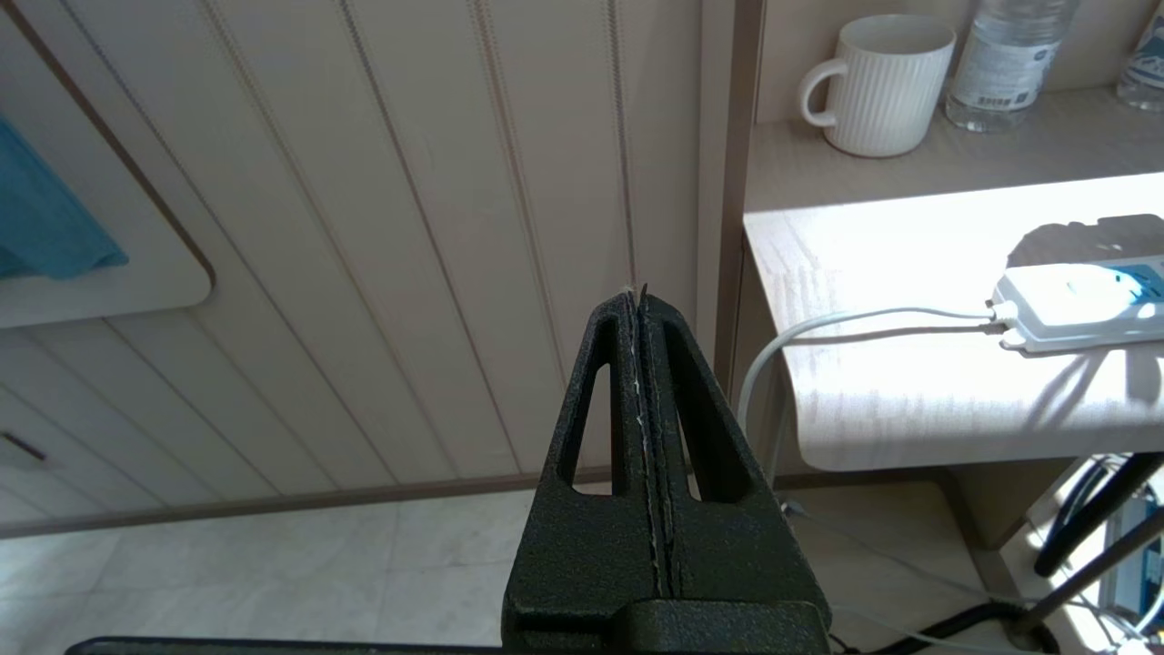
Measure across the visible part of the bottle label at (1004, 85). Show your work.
True size ≈ 5.7 cm
Edge pixels: (1001, 110), (1009, 46)
Apparent size = √((1009 - 1001)² + (110 - 46)²) = 64 px
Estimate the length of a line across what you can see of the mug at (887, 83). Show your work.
True size ≈ 10.9 cm
Edge pixels: (823, 62), (937, 100)
Apparent size = √((937 - 823)² + (100 - 62)²) = 120 px
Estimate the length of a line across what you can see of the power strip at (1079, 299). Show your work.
True size ≈ 5.8 cm
Edge pixels: (1077, 264), (1083, 347)
Apparent size = √((1083 - 1077)² + (347 - 264)²) = 83 px
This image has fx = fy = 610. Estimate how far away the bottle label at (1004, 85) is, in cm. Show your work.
Depth = focal length × true size / apparent size = 610 × 5.7 / 64 = 54.3 cm
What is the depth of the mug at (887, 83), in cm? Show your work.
Depth = focal length × true size / apparent size = 610 × 10.9 / 120 = 55.4 cm
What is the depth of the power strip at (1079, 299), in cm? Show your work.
Depth = focal length × true size / apparent size = 610 × 5.8 / 83 = 42.6 cm
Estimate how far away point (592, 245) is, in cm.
83.2
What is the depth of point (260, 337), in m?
0.939
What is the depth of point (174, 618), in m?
1.211
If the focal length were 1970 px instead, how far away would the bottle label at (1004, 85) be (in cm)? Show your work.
Depth = focal length × true size / apparent size = 1970 × 5.7 / 64 = 175.5 cm
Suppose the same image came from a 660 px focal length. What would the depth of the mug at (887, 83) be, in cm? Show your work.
Depth = focal length × true size / apparent size = 660 × 10.9 / 120 = 60.0 cm
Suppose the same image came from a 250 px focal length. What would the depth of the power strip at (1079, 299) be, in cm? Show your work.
Depth = focal length × true size / apparent size = 250 × 5.8 / 83 = 17.5 cm
